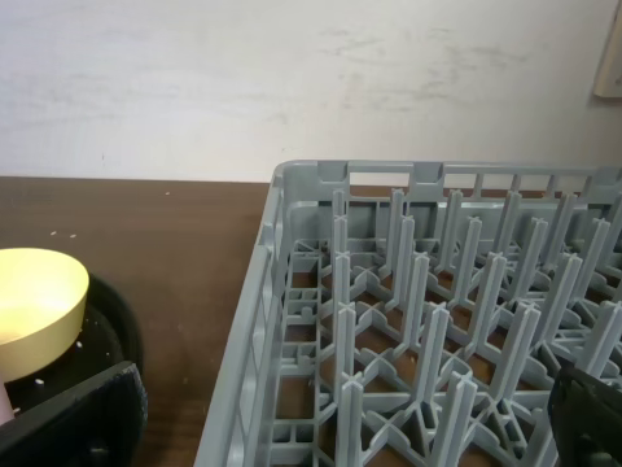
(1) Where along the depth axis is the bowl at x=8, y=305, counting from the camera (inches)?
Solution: 14.4 inches, roughly.
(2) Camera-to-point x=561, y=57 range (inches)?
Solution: That's 20.7 inches.
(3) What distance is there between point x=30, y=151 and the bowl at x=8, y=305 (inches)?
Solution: I get 14.3 inches.
